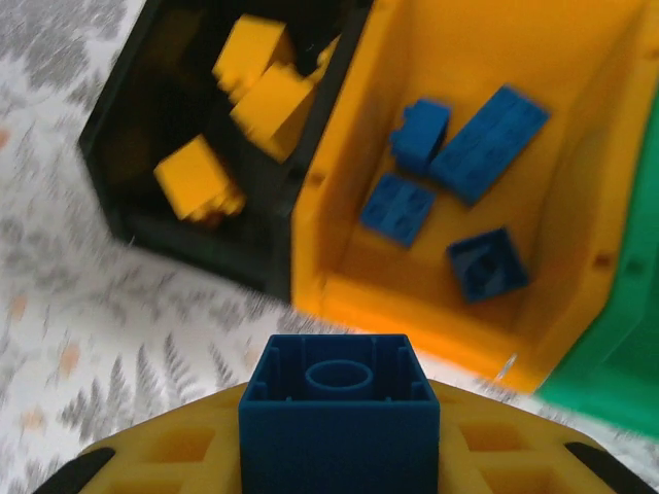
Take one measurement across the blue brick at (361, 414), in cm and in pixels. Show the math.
True size ~ 3.1 cm
Edges: (239, 414), (439, 414)
Apparent size = 439 - 239 = 200 px
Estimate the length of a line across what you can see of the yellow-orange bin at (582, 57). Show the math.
True size ~ 12.0 cm
Edges: (323, 136), (626, 203)
Apparent size = sqrt((626 - 323)**2 + (203 - 136)**2) = 310 px
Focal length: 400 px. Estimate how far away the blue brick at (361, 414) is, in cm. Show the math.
Depth = focal length * true size / apparent size = 400 * 3.1 / 200 = 6.2 cm
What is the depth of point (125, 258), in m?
0.269
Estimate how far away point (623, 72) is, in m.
0.164
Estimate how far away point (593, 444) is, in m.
0.063
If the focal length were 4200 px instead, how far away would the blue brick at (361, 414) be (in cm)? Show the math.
Depth = focal length * true size / apparent size = 4200 * 3.1 / 200 = 65.1 cm
